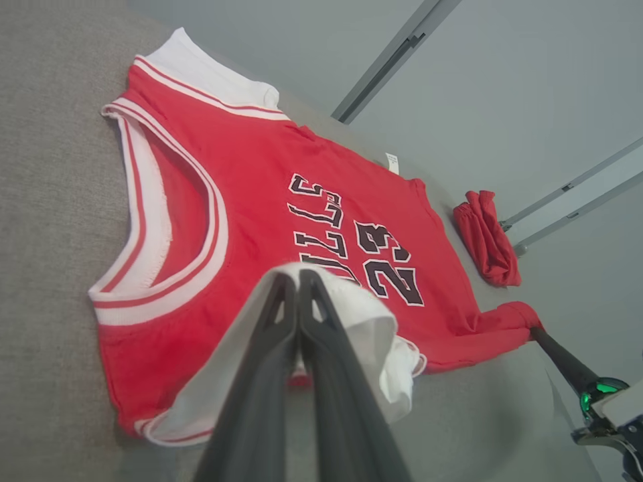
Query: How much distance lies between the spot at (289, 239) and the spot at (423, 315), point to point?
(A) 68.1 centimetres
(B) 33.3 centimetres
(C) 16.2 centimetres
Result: C
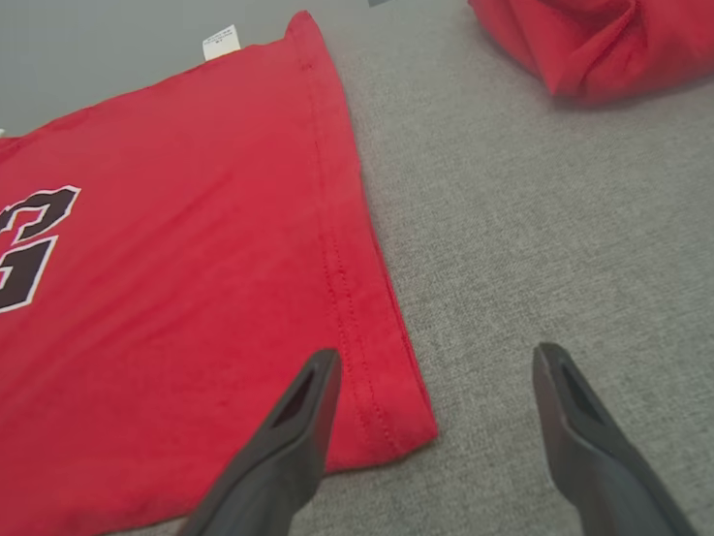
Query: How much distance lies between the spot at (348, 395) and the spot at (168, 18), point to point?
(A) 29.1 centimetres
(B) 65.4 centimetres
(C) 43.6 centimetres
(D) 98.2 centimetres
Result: B
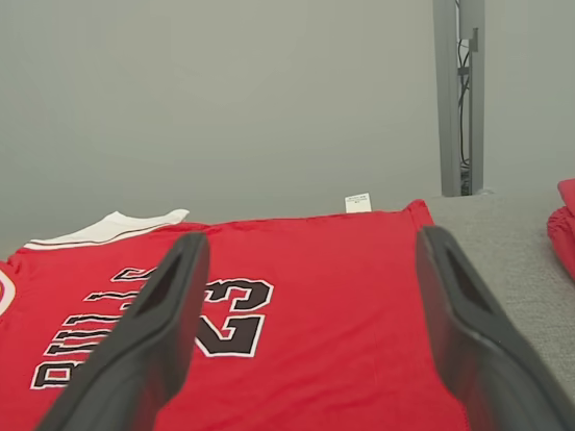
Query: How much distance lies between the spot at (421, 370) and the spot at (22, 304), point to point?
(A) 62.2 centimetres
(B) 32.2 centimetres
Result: B
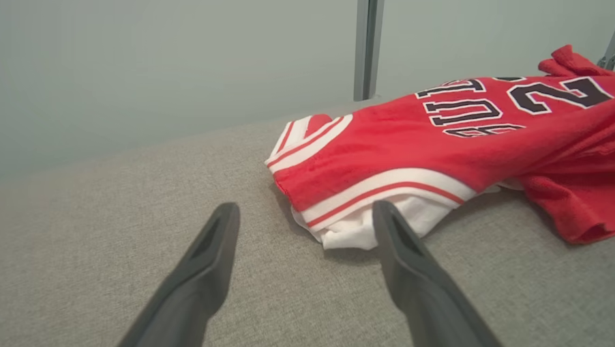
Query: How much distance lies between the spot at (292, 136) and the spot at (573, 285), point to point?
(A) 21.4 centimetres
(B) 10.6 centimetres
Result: A
